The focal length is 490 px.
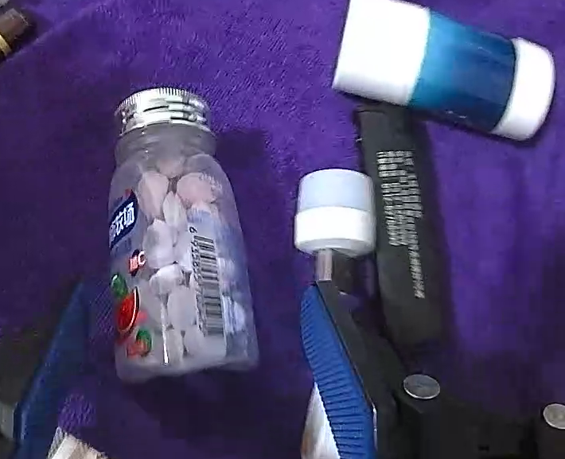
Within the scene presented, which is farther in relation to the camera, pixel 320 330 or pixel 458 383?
pixel 458 383

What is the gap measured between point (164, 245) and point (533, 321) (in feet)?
0.372

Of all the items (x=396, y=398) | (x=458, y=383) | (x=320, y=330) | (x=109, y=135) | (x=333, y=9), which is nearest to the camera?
(x=396, y=398)

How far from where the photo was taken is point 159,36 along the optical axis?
0.596 feet

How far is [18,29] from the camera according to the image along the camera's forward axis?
17.1cm

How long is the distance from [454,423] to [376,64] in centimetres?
11.5

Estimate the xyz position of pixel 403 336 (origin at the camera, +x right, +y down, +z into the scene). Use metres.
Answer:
(0.036, 0.032, 0.140)

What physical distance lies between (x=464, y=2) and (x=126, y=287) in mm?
167

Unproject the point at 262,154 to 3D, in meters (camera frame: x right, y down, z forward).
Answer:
(-0.007, -0.026, 0.167)

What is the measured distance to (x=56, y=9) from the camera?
0.605 feet

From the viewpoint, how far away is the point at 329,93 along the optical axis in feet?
0.579

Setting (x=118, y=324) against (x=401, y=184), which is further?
(x=401, y=184)

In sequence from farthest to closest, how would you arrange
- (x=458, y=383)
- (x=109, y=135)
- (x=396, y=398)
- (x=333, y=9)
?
1. (x=333, y=9)
2. (x=109, y=135)
3. (x=458, y=383)
4. (x=396, y=398)

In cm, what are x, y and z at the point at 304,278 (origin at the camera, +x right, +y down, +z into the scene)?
(0.7, 1.5, 15.4)

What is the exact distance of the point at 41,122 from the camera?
0.166 metres

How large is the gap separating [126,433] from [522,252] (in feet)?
0.448

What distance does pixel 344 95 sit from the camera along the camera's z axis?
6.94 inches

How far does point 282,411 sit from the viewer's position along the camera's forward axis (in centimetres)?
14.0

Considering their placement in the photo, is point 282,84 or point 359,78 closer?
point 359,78

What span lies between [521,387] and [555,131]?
9.6cm

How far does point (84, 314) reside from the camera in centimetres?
10.5

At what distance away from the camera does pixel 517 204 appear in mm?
165

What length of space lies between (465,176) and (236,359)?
10.4 cm
